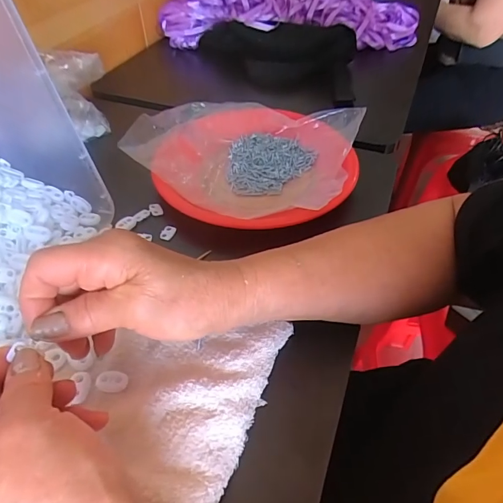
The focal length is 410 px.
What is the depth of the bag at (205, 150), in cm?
47.6
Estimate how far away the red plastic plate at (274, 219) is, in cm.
46.6
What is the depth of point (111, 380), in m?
0.285
